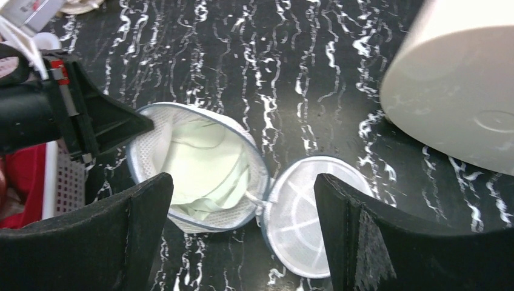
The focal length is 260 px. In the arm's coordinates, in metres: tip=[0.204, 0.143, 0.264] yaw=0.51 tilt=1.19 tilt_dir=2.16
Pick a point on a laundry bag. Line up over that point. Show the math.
Laundry bag: at (199, 147)
Spot straight below the gripper: (278, 206)
Gap right in the picture ≈ -0.098 m
Gap up in the picture ≈ 0.078 m
Picture right, in the arm's axes = (cos(yaw), sin(yaw)) = (cos(0.51), sin(0.51)) = (0.873, 0.488)
Picture up, in the arm's axes = (-sin(yaw), cos(yaw)) = (-0.488, 0.873)
Move = gap right × picture right + gap up × picture up = -0.098 × (0.873, 0.488) + 0.078 × (-0.488, 0.873) = (-0.124, 0.020) m
Target = tip + move = (0.204, 0.143) + (-0.124, 0.020) = (0.080, 0.163) m
Length of the move = √((-0.124)² + 0.020²) = 0.126 m
Lined up to begin with (within 0.02 m)? 0.126 ≥ 0.02, so no
